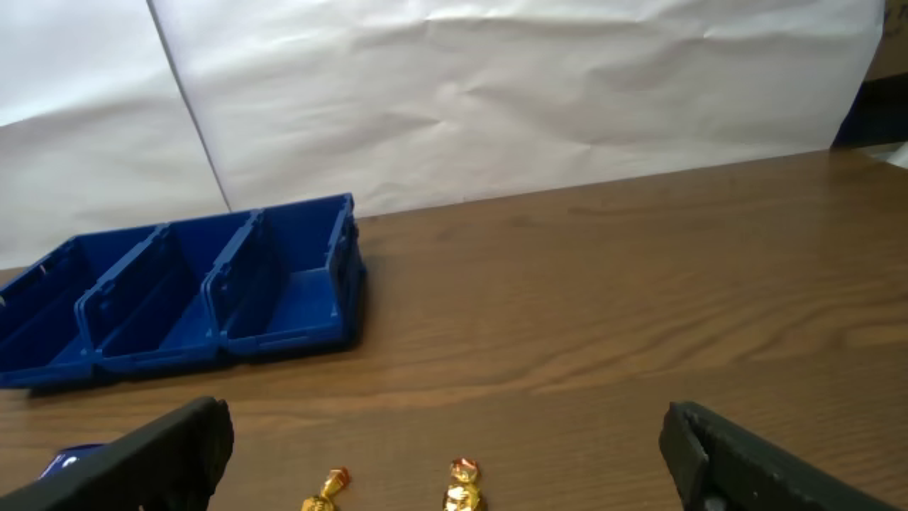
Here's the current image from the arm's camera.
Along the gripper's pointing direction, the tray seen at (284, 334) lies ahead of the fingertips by 0.217 m.
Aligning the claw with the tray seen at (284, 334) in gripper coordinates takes 0.135 m left and 0.150 m down.
